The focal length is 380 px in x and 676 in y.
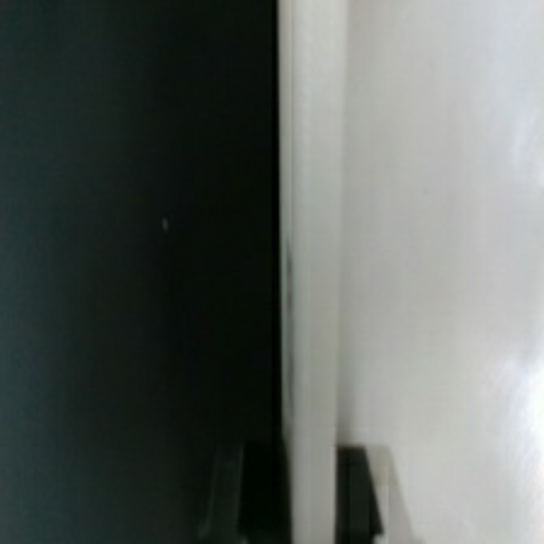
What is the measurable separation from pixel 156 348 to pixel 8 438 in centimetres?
4.0

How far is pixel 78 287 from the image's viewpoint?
9.7 centimetres

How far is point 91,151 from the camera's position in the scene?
9.5 centimetres

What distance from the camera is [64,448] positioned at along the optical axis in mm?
100

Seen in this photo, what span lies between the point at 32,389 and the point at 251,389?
56 millimetres

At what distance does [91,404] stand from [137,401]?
12 mm

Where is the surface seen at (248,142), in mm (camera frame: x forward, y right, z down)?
(97, -7, -18)

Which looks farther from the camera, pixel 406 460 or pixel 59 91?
pixel 406 460

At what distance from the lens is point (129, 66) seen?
0.093 m

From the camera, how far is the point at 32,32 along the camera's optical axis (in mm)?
92

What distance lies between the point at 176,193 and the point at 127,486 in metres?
0.046

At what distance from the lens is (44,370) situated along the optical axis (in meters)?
0.098

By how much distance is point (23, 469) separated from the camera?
100 mm

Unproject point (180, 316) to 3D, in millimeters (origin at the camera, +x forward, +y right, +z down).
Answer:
(99, -25, 7)

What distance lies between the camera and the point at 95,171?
95 mm

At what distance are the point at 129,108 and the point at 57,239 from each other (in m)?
0.026

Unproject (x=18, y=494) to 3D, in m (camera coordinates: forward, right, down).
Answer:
(0.100, -0.068, 0.033)

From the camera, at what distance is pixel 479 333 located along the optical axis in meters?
0.112

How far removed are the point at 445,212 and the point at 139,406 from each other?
8.9 cm
